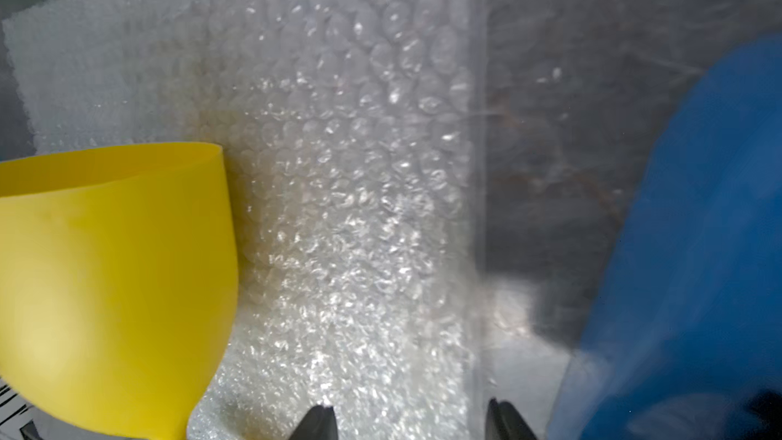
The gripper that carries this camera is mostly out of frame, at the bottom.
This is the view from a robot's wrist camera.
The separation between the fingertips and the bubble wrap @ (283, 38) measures 12.0 cm.
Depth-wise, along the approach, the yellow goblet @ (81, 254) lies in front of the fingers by 2.6 cm.
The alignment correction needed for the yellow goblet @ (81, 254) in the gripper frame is 9.5 cm left and 3.0 cm up.
